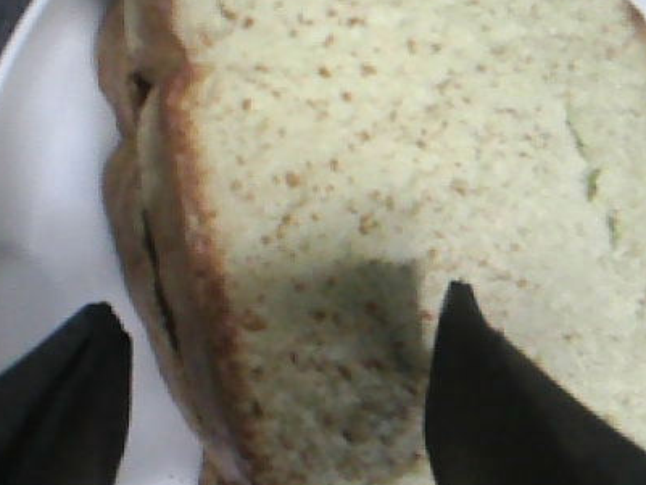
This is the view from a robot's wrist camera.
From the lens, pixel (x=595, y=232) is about 6.1 inches away.
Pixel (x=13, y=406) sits 3.4 inches from the camera.
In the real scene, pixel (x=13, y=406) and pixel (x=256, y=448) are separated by 1.9 inches, point to point.
